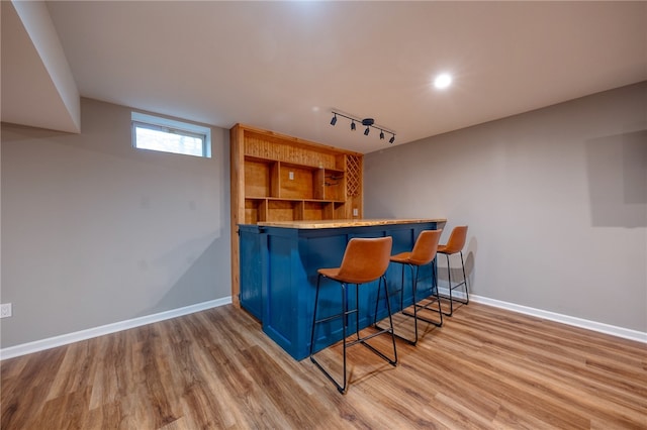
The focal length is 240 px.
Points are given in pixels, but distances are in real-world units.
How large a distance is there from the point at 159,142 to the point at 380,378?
3185mm

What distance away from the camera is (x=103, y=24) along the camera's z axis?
1.41 m

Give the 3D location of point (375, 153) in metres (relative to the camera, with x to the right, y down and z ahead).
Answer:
(0.93, -1.09, 4.24)

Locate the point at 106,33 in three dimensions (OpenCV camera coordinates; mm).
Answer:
(-1345, -1126, 1477)

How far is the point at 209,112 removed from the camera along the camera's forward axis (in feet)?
8.52

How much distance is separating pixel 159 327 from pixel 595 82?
15.3 feet

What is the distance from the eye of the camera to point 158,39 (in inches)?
60.4

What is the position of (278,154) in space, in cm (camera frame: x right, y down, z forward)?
(-66, -88, 350)

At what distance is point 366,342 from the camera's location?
83.7 inches

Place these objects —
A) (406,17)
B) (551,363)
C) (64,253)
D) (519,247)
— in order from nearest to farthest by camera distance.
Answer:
(406,17), (551,363), (64,253), (519,247)

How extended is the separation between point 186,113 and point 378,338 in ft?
10.0

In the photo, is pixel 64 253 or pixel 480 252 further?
pixel 480 252

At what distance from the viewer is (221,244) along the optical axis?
302 centimetres

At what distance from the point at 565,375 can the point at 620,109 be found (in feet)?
7.78

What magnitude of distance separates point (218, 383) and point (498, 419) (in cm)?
171

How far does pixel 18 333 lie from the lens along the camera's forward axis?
1959 mm

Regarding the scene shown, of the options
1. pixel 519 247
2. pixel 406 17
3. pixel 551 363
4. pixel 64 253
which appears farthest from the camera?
pixel 519 247

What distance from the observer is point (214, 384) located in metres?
1.61

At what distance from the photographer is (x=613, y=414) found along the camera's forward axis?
135 centimetres

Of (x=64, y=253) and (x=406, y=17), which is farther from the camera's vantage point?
(x=64, y=253)

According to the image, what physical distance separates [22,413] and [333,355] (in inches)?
75.0

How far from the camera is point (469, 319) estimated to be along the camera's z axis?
255 centimetres

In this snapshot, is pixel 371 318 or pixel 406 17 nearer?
pixel 406 17
